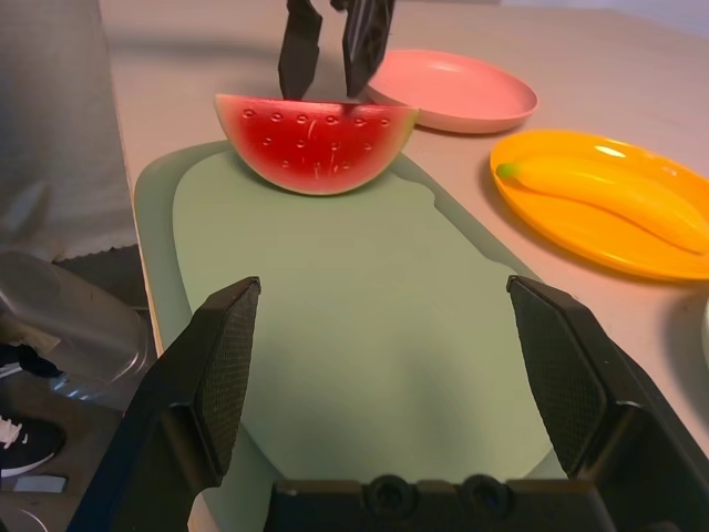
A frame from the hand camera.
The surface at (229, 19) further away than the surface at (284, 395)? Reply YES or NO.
YES
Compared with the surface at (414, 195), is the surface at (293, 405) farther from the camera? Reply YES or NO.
NO
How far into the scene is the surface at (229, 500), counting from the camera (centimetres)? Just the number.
17.1
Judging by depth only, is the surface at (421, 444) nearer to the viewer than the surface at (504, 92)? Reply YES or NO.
YES
